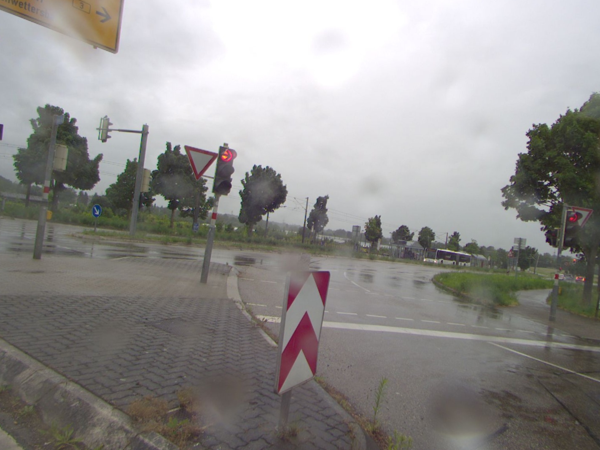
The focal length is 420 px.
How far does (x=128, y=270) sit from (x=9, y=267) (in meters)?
2.55

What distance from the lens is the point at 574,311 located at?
16771mm

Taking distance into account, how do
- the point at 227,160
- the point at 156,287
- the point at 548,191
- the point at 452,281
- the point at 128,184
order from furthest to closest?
the point at 128,184 → the point at 452,281 → the point at 548,191 → the point at 227,160 → the point at 156,287

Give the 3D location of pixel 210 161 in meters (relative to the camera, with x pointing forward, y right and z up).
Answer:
(10.35, -2.16, 1.48)

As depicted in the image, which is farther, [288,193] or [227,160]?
[288,193]

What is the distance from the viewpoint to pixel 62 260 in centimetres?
1111

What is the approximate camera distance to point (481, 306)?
1506 centimetres

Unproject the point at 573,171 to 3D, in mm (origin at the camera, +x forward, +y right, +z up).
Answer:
(16024, 10968, 2075)

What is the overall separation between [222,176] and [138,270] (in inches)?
130

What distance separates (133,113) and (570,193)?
16.3 metres

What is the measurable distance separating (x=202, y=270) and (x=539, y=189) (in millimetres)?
16955

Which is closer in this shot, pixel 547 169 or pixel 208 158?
pixel 208 158

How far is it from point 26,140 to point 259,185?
22.7 meters

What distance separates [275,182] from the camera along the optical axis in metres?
50.9

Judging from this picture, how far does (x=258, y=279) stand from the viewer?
13.0m

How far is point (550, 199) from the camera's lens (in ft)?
61.5

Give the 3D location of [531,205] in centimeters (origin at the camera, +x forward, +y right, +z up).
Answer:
(2004, 1153, 94)

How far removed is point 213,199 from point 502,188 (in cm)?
4875

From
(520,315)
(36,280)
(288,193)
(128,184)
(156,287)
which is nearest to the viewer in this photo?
(36,280)

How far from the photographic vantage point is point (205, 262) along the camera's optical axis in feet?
47.3

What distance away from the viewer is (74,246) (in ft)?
52.0

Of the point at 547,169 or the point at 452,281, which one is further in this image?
the point at 452,281

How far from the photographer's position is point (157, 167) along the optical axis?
45.1 metres
